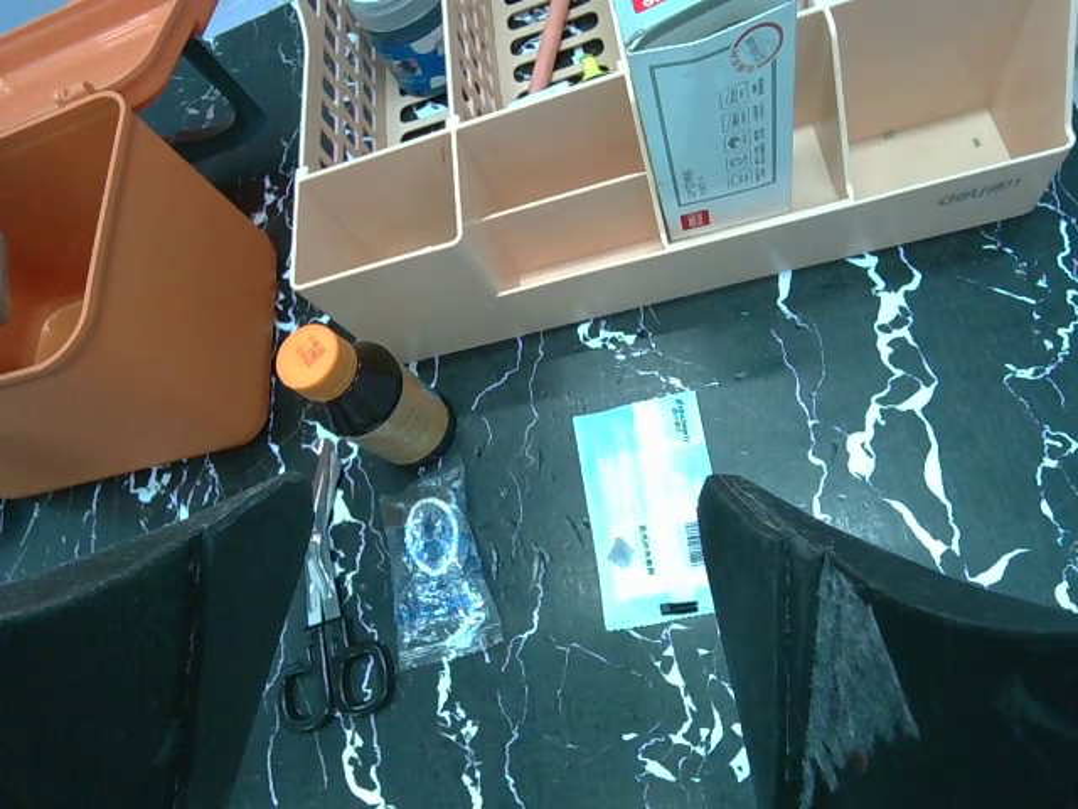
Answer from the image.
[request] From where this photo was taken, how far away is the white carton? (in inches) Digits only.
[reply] 8.5
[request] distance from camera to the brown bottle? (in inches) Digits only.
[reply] 11.2
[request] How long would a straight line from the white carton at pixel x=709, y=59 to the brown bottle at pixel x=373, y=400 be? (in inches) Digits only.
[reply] 7.2
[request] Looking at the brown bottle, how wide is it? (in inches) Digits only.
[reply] 1.6
